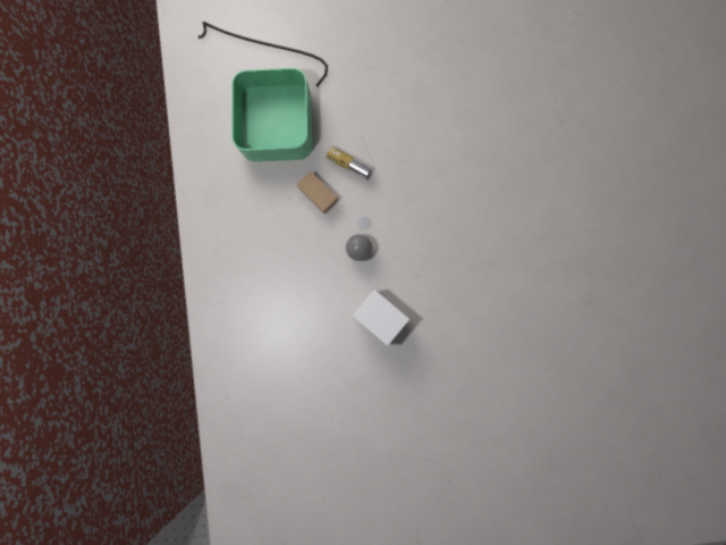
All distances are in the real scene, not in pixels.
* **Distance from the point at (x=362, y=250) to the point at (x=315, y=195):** 11.1 centimeters
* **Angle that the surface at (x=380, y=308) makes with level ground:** 0°
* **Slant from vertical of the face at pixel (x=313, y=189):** 89°
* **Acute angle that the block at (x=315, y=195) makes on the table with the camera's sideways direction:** 45°
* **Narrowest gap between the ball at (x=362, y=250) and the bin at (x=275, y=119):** 14.5 centimeters
